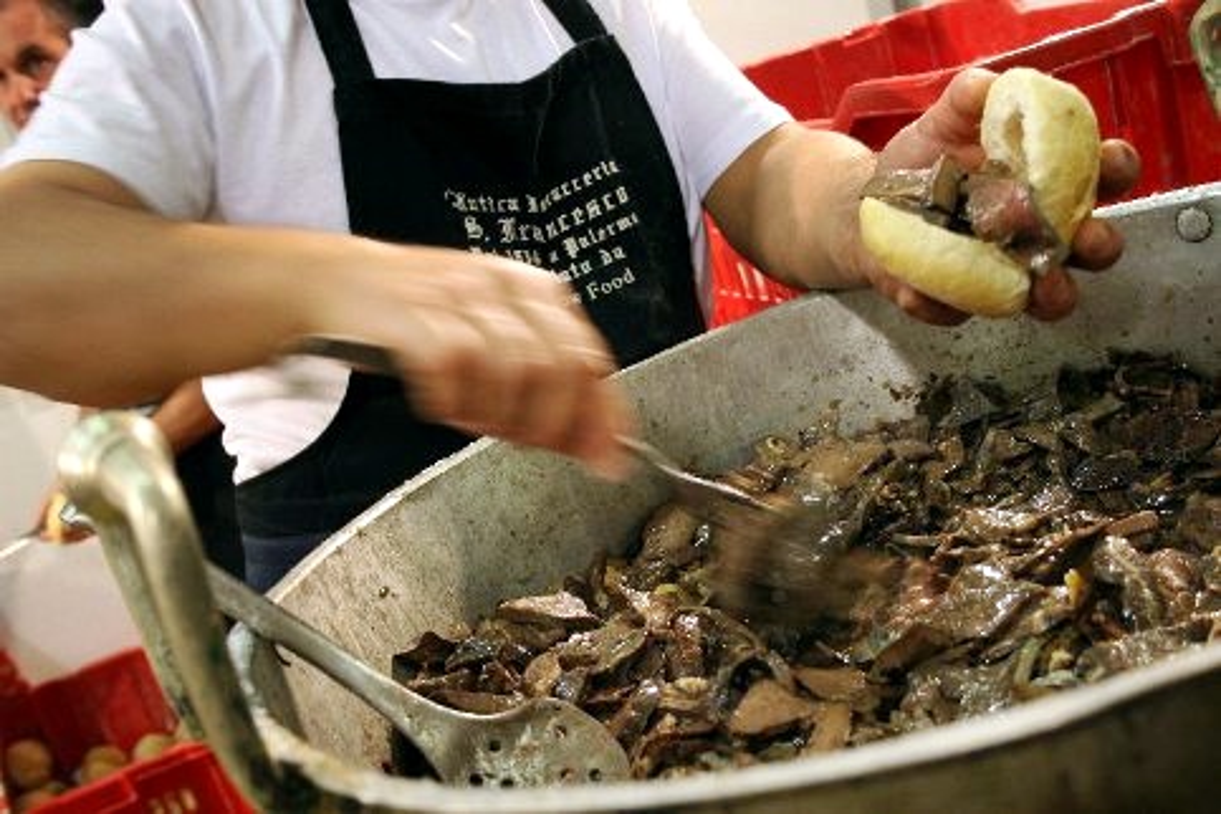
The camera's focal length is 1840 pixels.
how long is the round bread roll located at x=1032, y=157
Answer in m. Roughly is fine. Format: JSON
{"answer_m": 0.13}
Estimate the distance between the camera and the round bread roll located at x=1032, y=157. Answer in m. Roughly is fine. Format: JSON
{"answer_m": 0.93}
